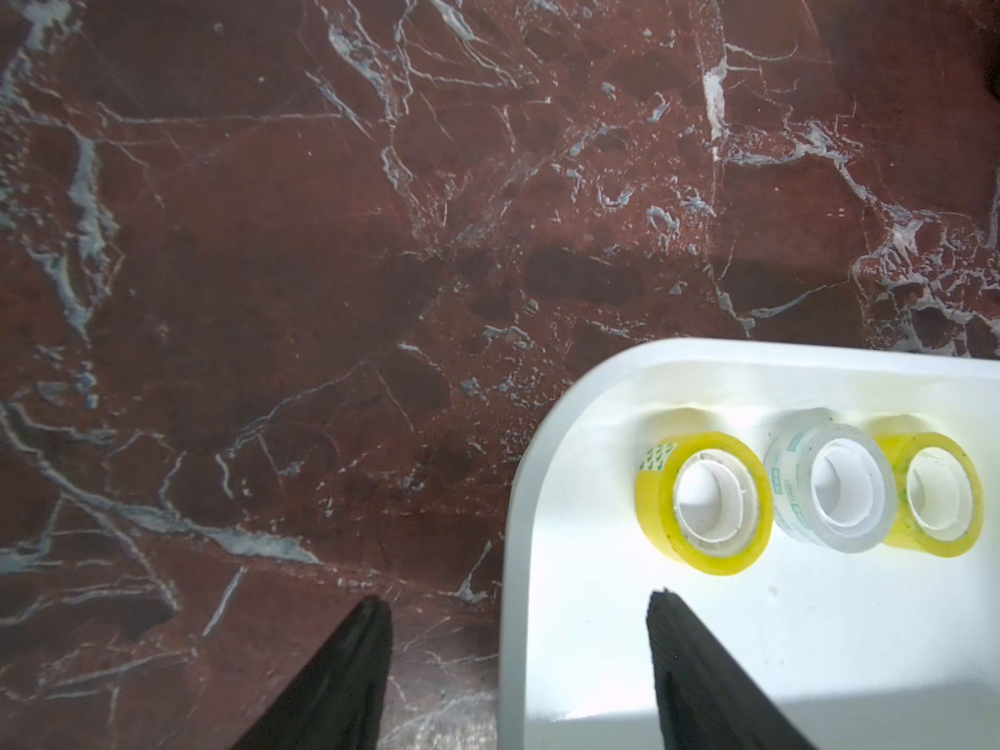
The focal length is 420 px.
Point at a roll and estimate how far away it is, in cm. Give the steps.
Position in the image: (704, 501)
Edges: (637, 511), (771, 498)
Size in the image = sqrt((771 - 637)^2 + (511 - 498)^2) = 135 px
Real size: about 5.1 cm
Depth = focal length * real size / size in the image = 420 * 5.1 / 135 = 15.9 cm
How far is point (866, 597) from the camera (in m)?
0.181
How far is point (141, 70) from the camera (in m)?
0.156
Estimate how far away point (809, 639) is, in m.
0.174
